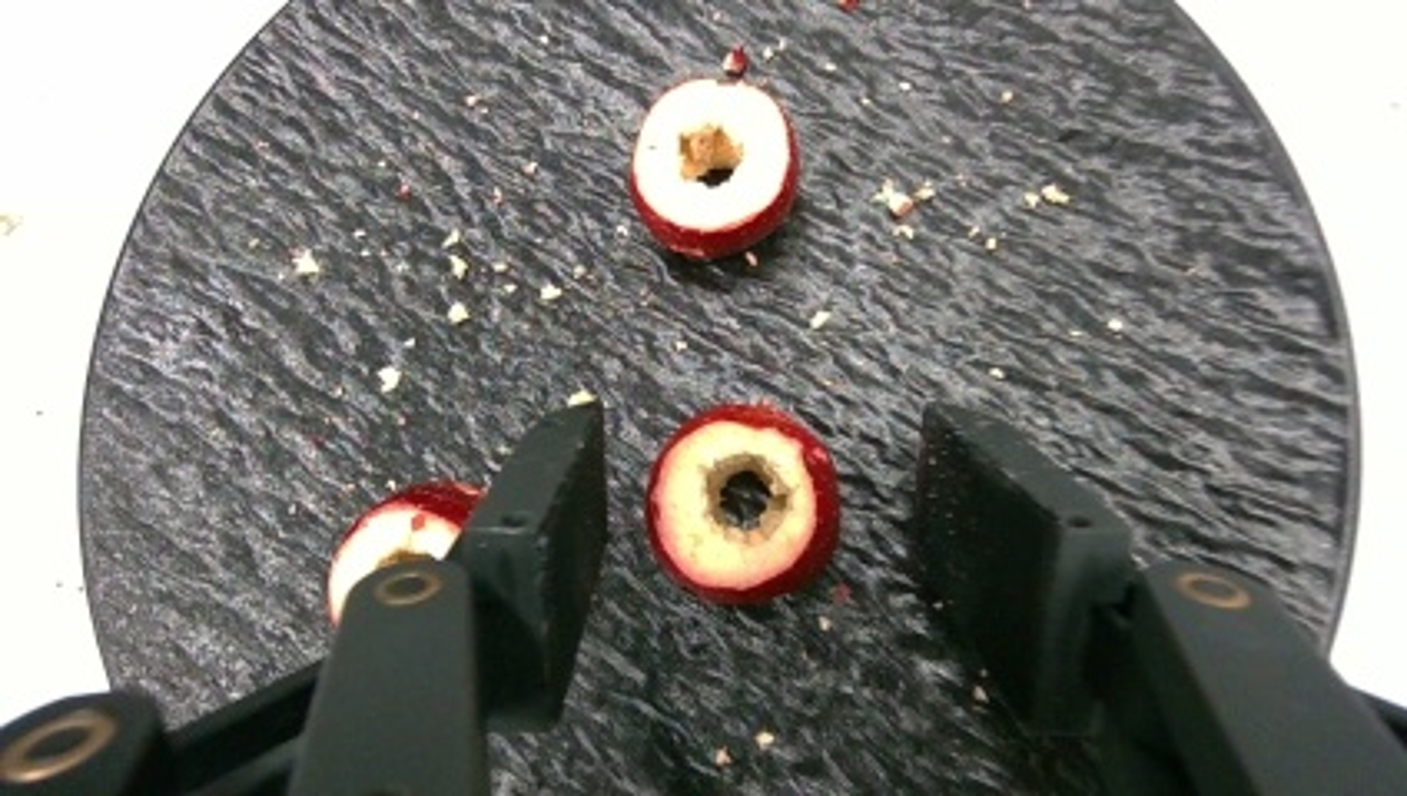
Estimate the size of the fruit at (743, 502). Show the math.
Actual size ≈ 2.9 cm
Edges: (743, 406), (743, 601)
Apparent size = 601 - 406 = 195 px
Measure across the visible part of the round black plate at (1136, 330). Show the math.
Actual size ≈ 20.9 cm
Edges: (91, 396), (1352, 396)
Apparent size = 1352 - 91 = 1261 px
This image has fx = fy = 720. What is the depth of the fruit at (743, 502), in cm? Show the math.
Distance from the camera = focal length × actual size / apparent size = 720 × 2.9 / 195 = 10.7 cm
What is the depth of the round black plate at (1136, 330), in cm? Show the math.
Distance from the camera = focal length × actual size / apparent size = 720 × 20.9 / 1261 = 11.9 cm
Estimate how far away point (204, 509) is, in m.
0.132
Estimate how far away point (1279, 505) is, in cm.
10.3
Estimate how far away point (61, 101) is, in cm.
17.6
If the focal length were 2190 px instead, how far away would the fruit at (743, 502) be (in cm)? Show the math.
Distance from the camera = focal length × actual size / apparent size = 2190 × 2.9 / 195 = 32.6 cm
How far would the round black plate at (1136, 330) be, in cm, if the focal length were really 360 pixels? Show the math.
Distance from the camera = focal length × actual size / apparent size = 360 × 20.9 / 1261 = 6.0 cm
